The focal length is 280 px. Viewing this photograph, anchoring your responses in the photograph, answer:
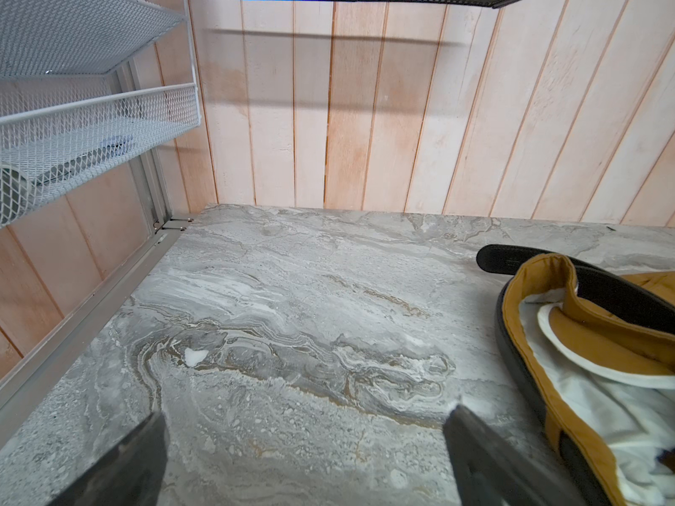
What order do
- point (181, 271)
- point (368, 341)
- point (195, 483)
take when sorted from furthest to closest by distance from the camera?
1. point (181, 271)
2. point (368, 341)
3. point (195, 483)

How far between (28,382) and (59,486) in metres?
0.103

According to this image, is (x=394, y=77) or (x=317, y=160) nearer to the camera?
(x=394, y=77)

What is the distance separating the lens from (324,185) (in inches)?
17.78

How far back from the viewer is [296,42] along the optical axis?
0.360m

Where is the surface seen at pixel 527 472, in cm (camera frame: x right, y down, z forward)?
(4.2, 4.6, 6.8)

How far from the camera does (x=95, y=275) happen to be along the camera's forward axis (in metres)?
0.316

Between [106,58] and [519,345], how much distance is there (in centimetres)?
48.5

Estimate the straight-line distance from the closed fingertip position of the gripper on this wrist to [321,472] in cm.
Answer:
11.4

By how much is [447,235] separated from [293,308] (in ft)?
0.842

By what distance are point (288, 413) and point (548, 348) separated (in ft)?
0.759

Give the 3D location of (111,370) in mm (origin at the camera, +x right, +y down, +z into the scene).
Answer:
(-187, 90, 213)

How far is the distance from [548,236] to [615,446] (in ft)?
0.986

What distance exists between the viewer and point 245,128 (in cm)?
40.2

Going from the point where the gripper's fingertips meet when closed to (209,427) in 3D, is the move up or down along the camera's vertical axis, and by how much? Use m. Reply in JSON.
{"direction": "down", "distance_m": 0.062}

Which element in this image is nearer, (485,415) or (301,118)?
(485,415)

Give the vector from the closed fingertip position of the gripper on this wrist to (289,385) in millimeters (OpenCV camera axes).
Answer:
(-29, 46, 125)

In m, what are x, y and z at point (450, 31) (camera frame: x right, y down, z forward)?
(0.135, -0.253, 0.369)

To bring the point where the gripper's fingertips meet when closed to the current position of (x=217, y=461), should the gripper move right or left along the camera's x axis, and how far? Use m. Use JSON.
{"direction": "left", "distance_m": 0.067}

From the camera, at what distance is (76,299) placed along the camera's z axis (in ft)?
0.952

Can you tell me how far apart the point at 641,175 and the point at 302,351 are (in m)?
0.560

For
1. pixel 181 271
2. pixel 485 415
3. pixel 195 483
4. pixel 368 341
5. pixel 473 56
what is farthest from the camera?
pixel 473 56

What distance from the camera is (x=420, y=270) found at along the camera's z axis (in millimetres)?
353

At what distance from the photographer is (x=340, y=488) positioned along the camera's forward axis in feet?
0.561

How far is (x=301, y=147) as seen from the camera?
1.382 feet

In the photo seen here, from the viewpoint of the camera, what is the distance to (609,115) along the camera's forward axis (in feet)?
1.416

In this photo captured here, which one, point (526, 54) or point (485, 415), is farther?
point (526, 54)
